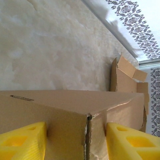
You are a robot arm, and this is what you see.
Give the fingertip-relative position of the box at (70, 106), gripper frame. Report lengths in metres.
Head 0.004 m left, 0.013 m up and 0.008 m forward.
